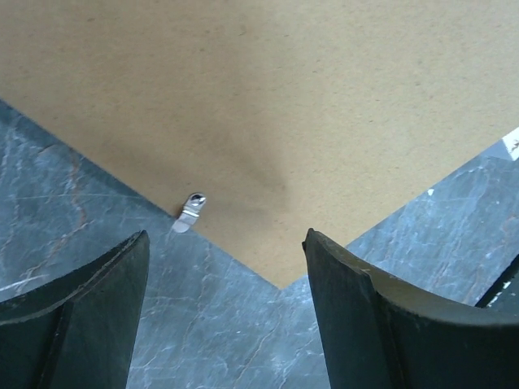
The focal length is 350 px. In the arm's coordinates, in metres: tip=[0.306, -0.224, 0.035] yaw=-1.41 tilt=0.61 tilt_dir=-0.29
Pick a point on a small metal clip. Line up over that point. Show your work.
Small metal clip: at (194, 203)
Spot straight below the gripper: (218, 224)
Offset right in the image ≈ -0.011 m
Offset up in the image ≈ 0.012 m
Image right, in the arm's axes = (cos(yaw), sin(yaw)) = (cos(-1.41), sin(-1.41)) = (0.160, -0.987)
Image up, in the arm's axes = (-sin(yaw), cos(yaw)) = (0.987, 0.160)
Move = offset right · image right + offset up · image up = -0.011 · (0.160, -0.987) + 0.012 · (0.987, 0.160) = (0.010, 0.013) m
Target = tip + move = (0.306, -0.224) + (0.010, 0.013) = (0.316, -0.211) m
Distance to move = √(0.010² + 0.013²) = 0.016 m
Lined up before the move (within 0.02 m)? 0.016 < 0.02, so yes
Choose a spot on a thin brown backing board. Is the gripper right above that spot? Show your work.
Thin brown backing board: at (302, 107)
Spot straight below the gripper: (218, 224)
Offset right in the image ≈ 0.029 m
Offset up in the image ≈ 0.053 m
Image right, in the arm's axes = (cos(yaw), sin(yaw)) = (cos(-1.41), sin(-1.41)) = (0.160, -0.987)
Image up, in the arm's axes = (-sin(yaw), cos(yaw)) = (0.987, 0.160)
Move = offset right · image right + offset up · image up = 0.029 · (0.160, -0.987) + 0.053 · (0.987, 0.160) = (0.057, -0.020) m
Target = tip + move = (0.306, -0.224) + (0.057, -0.020) = (0.363, -0.244) m
Distance to move = √(0.057² + (-0.020)²) = 0.060 m
Lined up (within 0.02 m)? 0.060 ≥ 0.02, so no
